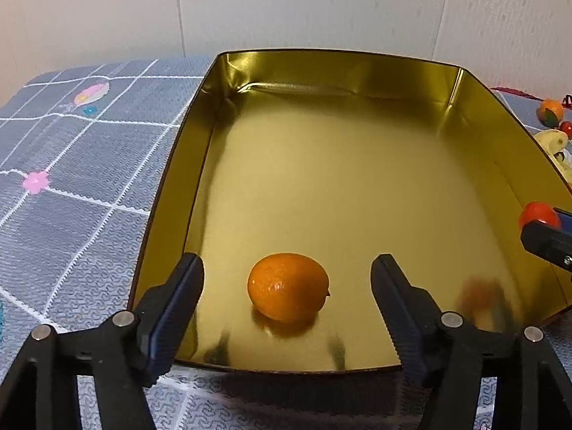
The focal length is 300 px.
1. How broad is the oval orange fruit at pixel x=287, y=285?
1) 3.9 cm 2) 2.1 cm
1
2. The blue checked cloth at pixel x=31, y=227 or the oval orange fruit at pixel x=287, y=285: which one is farther away from the camera?
1) the oval orange fruit 2) the blue checked cloth
2
3. Of the gold tin tray at pixel x=336, y=158 and the red tomato at pixel x=542, y=212, which one is farther from the camera?
1) the gold tin tray 2) the red tomato
1
